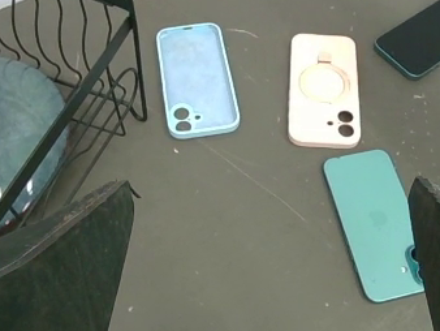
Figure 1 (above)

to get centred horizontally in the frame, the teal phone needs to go left.
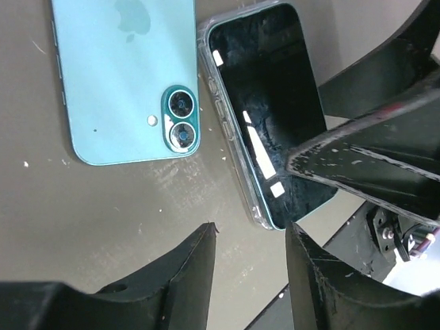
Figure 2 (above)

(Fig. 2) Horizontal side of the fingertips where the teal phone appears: left
